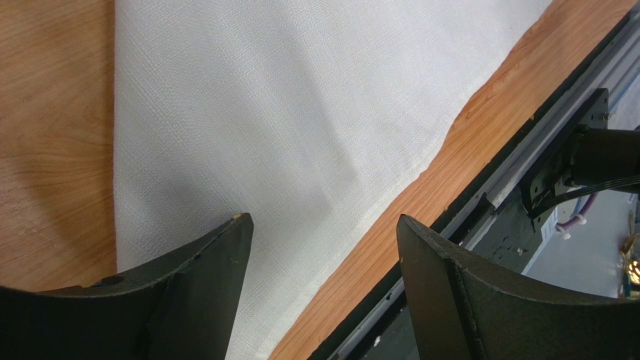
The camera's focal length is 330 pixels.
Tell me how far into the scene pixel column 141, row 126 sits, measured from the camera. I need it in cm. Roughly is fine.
12 centimeters
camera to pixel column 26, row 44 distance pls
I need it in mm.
100 millimeters
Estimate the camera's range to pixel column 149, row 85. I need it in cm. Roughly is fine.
12 centimeters
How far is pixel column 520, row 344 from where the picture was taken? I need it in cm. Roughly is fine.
6 centimeters
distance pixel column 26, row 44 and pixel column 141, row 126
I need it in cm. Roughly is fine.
4 centimeters
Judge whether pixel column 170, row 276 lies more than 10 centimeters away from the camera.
no
